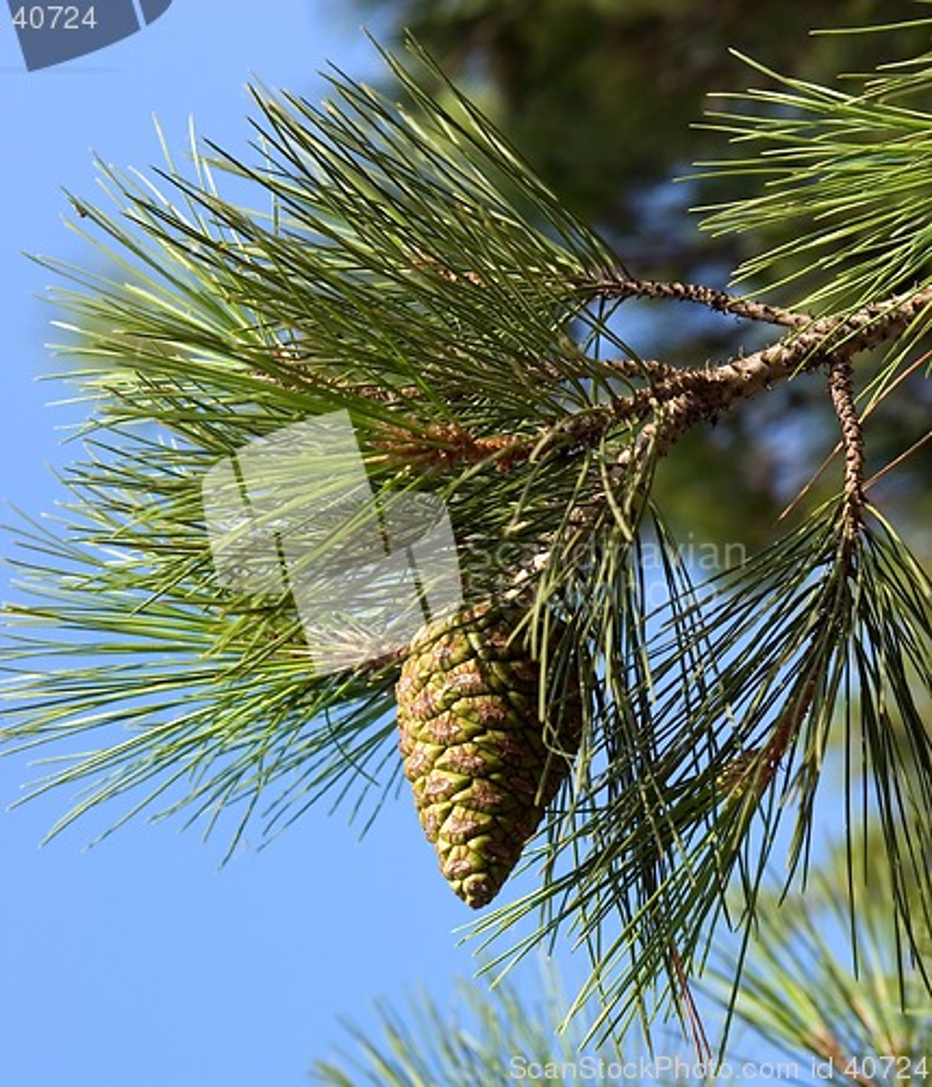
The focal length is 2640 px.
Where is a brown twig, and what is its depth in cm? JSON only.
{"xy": [698, 298], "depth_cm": 84.5}
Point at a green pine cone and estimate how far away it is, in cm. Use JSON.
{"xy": [479, 746], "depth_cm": 76.4}
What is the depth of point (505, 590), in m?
0.78
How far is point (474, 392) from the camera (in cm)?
76.2
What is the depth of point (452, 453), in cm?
75.8
